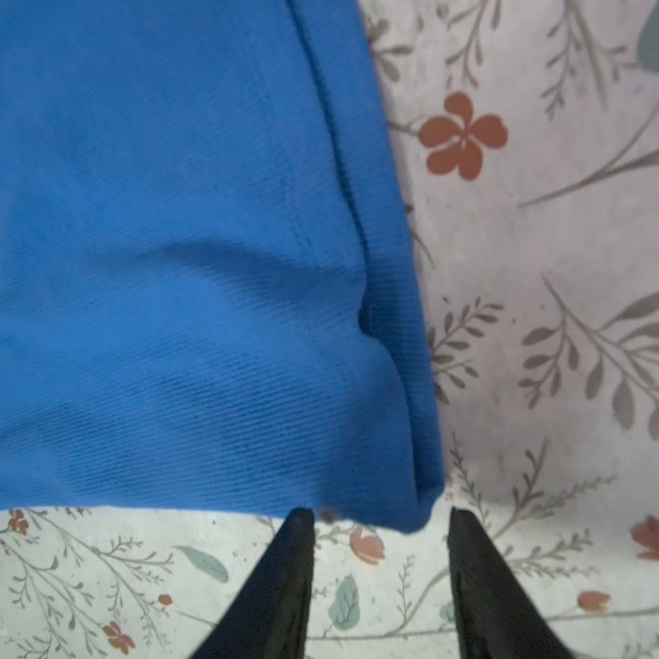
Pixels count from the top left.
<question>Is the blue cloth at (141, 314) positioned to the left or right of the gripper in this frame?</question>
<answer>Left.</answer>
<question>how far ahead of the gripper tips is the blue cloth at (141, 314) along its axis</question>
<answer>Around 0.041 m to go.</answer>
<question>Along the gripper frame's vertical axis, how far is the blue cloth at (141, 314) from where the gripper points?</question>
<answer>0.038 m up relative to the gripper axis.</answer>
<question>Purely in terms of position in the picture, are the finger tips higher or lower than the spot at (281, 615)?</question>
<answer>The finger tips are higher in the picture.</answer>
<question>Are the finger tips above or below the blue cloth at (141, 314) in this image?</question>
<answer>In the image, the finger tips are below the blue cloth at (141, 314).</answer>
